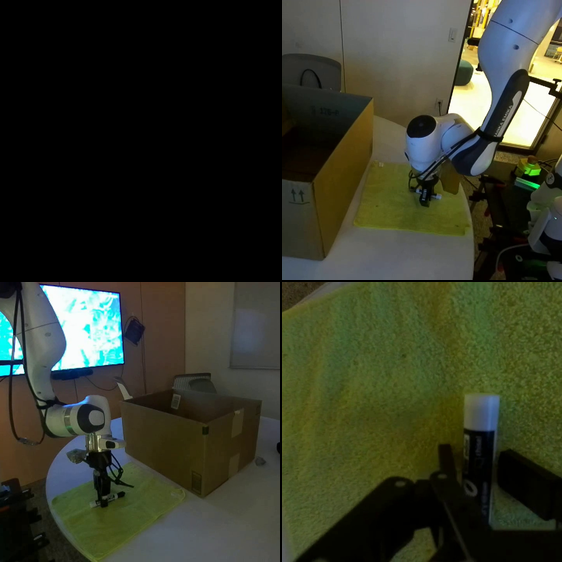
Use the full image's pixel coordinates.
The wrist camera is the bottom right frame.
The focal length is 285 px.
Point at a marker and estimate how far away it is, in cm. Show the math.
Position in the image: (481, 437)
Endpoints: (463, 456), (494, 459)
Apparent size = √((494 - 463)² + (459 - 456)²) = 31 px
Actual size ≈ 1.7 cm
Distance from the camera = focal length · actual size / apparent size = 285 · 1.7 / 31 = 15.6 cm
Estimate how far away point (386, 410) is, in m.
0.182
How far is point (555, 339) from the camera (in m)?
0.144
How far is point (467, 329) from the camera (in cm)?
15.8
